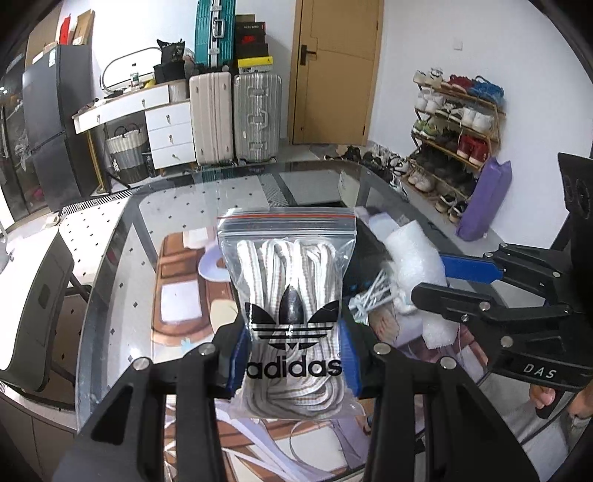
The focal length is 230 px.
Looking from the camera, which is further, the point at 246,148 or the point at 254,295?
the point at 246,148

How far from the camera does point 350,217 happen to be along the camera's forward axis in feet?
0.42

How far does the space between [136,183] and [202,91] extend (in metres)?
0.90

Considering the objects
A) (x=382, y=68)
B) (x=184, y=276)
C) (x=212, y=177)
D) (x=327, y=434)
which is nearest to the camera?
(x=327, y=434)

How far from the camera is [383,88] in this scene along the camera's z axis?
1803 mm

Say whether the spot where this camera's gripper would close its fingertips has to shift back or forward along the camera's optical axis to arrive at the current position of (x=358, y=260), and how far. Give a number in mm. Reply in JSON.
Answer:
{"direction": "forward", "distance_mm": 110}

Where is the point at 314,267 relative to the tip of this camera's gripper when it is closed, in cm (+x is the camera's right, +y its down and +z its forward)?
(1.0, -2.4, -2.0)

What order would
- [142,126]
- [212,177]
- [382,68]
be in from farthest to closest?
[382,68] → [142,126] → [212,177]

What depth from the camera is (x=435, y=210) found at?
4.569 feet

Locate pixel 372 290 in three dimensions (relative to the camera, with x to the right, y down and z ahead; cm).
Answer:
(9.2, 5.3, 25.5)

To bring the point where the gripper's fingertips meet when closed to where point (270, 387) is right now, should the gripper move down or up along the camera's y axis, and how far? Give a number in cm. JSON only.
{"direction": "down", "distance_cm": 2.8}

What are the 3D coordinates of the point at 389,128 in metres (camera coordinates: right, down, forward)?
(0.959, -1.196, 1.937)

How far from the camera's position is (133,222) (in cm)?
41.1

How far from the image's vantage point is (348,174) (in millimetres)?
632

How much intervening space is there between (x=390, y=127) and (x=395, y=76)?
0.56 metres

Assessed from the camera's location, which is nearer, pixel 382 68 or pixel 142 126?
pixel 142 126

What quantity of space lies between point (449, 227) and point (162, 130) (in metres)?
2.09

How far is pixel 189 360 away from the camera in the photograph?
0.215 feet

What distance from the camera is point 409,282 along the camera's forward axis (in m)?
0.13

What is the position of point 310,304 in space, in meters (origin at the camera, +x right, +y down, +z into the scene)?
(0.007, 0.027, 0.103)

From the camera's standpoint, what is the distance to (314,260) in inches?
4.40

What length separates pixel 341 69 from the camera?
5.600 feet

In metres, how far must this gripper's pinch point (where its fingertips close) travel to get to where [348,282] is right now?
0.15

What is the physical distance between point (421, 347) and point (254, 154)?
1.68 m

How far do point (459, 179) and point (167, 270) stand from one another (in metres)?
1.65

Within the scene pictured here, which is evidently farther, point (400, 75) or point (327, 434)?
point (400, 75)

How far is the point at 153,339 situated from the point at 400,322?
0.31m
